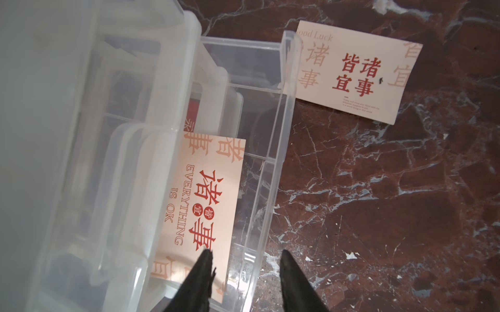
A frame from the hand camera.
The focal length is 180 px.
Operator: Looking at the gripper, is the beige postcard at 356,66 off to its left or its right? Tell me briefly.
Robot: Right.
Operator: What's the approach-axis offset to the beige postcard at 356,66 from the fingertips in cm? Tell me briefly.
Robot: 18.4 cm along the approach axis.
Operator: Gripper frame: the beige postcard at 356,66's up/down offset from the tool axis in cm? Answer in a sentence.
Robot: The beige postcard at 356,66 is 8.4 cm up.
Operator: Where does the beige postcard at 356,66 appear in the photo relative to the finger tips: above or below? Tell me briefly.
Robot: In the photo, the beige postcard at 356,66 is above the finger tips.
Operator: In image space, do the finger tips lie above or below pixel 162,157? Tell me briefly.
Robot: In the image, the finger tips are below pixel 162,157.
